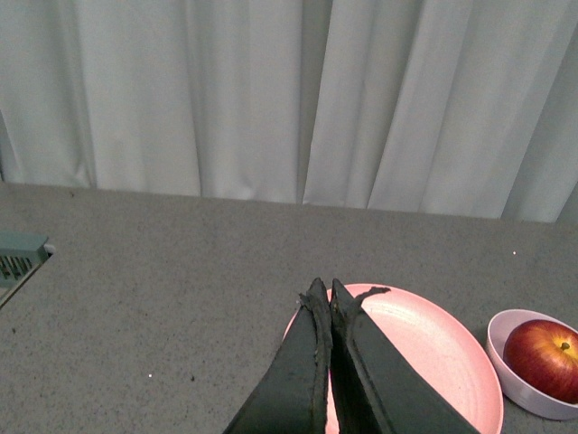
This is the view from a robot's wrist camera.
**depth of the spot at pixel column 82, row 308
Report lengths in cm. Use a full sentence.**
Looking through the camera, the spot at pixel column 82, row 308 is about 44.8 centimeters away.

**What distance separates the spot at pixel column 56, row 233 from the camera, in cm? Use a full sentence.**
The depth of the spot at pixel column 56, row 233 is 57.2 centimeters.

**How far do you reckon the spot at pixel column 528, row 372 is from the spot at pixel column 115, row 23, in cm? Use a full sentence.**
Between the spot at pixel column 528, row 372 and the spot at pixel column 115, row 23, the distance is 69.9 centimeters.

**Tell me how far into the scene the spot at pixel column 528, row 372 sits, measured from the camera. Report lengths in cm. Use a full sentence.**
The estimated depth of the spot at pixel column 528, row 372 from the camera is 36.0 centimeters.

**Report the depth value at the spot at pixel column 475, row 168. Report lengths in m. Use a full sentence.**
From the lens, the spot at pixel column 475, row 168 is about 0.653 meters away.

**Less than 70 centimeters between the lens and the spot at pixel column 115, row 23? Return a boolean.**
True

